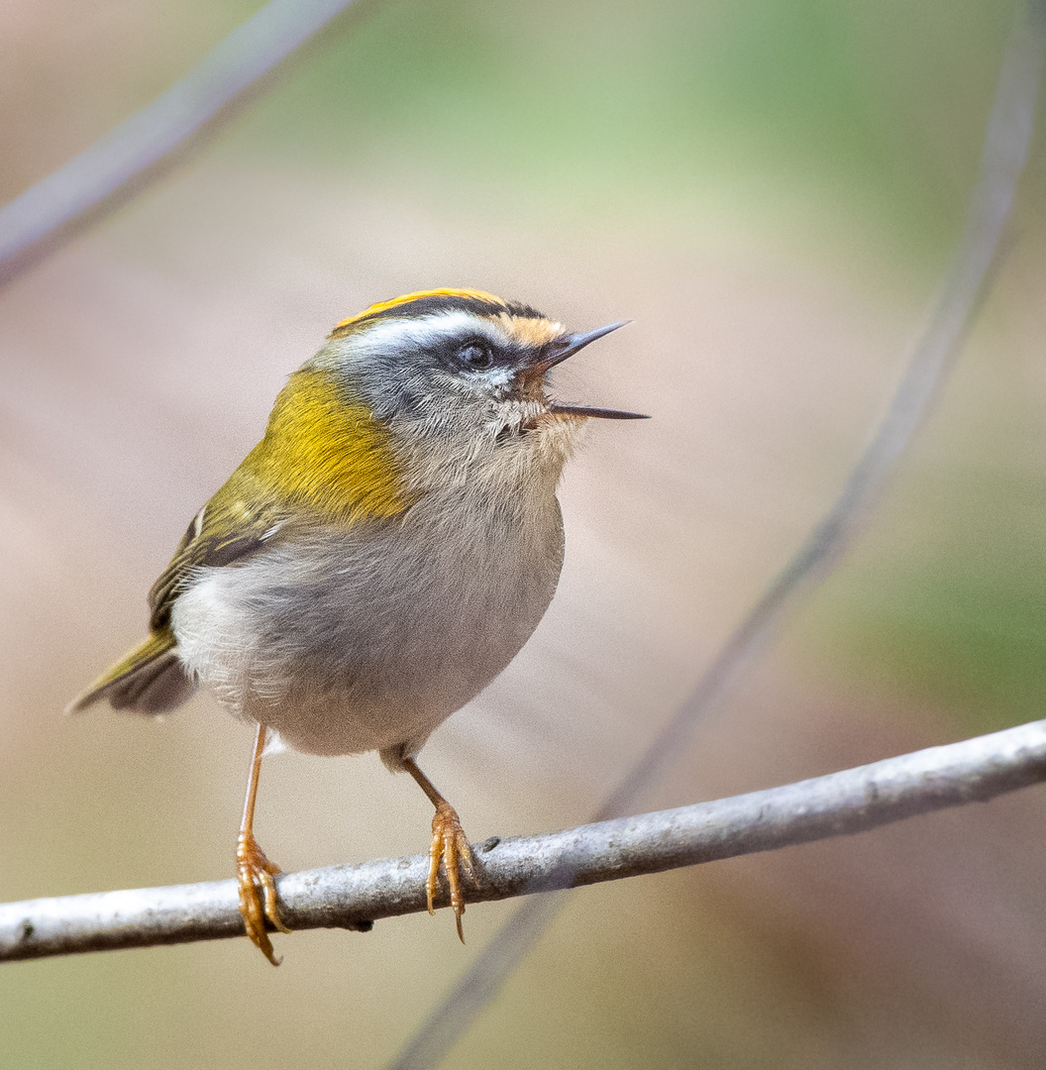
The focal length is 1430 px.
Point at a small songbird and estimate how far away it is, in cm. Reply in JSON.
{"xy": [374, 552], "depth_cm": 12.4}
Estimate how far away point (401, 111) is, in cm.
13.3
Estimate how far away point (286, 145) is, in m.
0.140
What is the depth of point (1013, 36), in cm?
11.3
